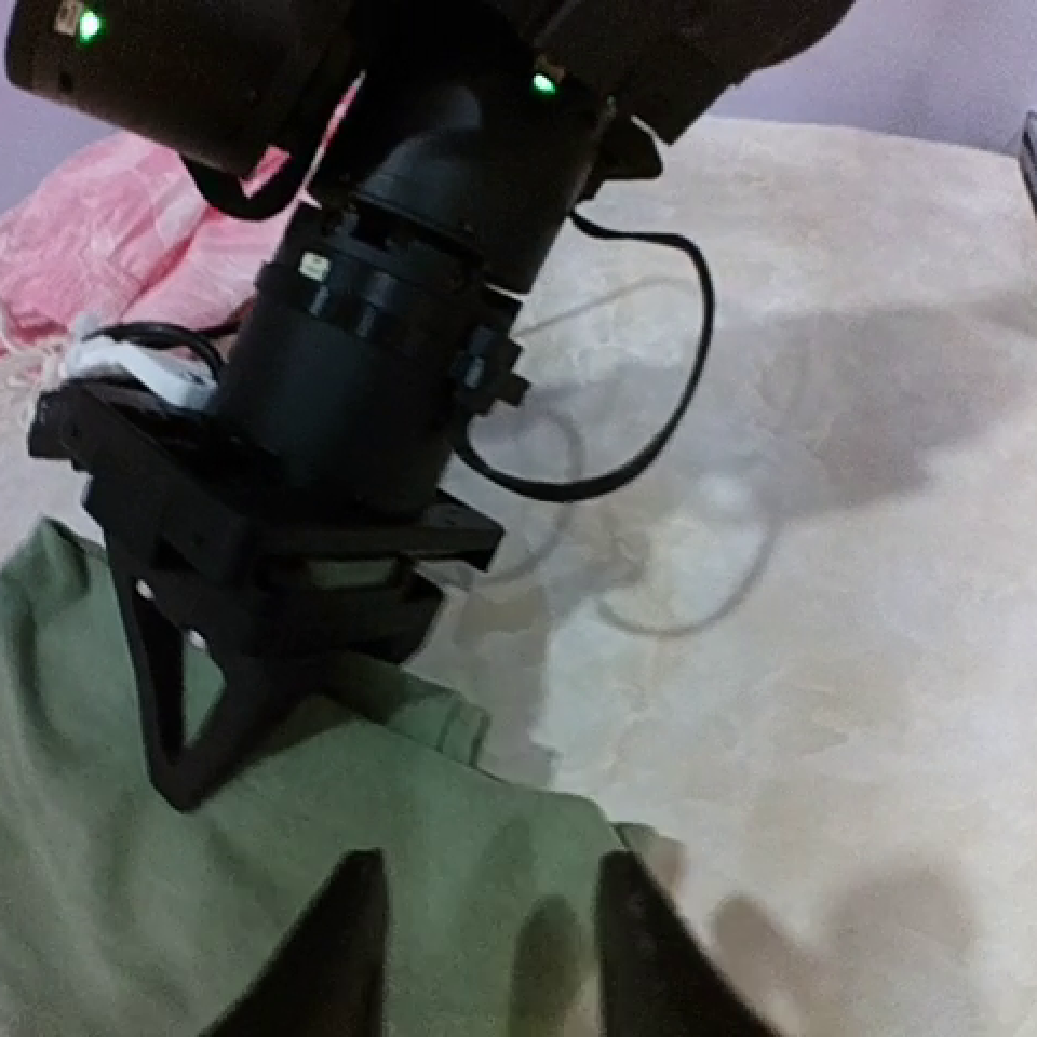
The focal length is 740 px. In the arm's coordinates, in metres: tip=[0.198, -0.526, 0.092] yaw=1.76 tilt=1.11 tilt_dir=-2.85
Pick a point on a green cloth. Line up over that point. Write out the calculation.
Green cloth: at (50, 901)
Where the gripper would land: (559, 934)
Gap right in the image ~ -0.160 m
Gap up in the image ~ -0.003 m
Image right, in the arm's axes = (cos(yaw), sin(yaw)) = (cos(1.76), sin(1.76)) = (-0.188, 0.982)
Image up, in the arm's axes = (-sin(yaw), cos(yaw)) = (-0.982, -0.188)
Move = gap right * image right + gap up * image up = -0.160 * (-0.188, 0.982) + (-0.003) * (-0.982, -0.188) = (0.033, -0.157) m
Target = tip + move = (0.198, -0.526) + (0.033, -0.157) = (0.231, -0.683) m
Length of the move = sqrt(0.033**2 + (-0.157)**2) = 0.160 m
Lined up already (within 0.02 m)? 0.160 >= 0.02, so no
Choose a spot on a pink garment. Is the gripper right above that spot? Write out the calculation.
Pink garment: at (117, 238)
Where the gripper would land: (559, 934)
Gap right in the image ~ -0.203 m
Gap up in the image ~ 0.294 m
Image right, in the arm's axes = (cos(yaw), sin(yaw)) = (cos(1.76), sin(1.76)) = (-0.188, 0.982)
Image up, in the arm's axes = (-sin(yaw), cos(yaw)) = (-0.982, -0.188)
Move = gap right * image right + gap up * image up = -0.203 * (-0.188, 0.982) + 0.294 * (-0.982, -0.188) = (-0.251, -0.255) m
Target = tip + move = (0.198, -0.526) + (-0.251, -0.255) = (-0.053, -0.781) m
Length of the move = sqrt((-0.251)**2 + (-0.255)**2) = 0.358 m
Lined up (within 0.02 m)? 0.358 >= 0.02, so no
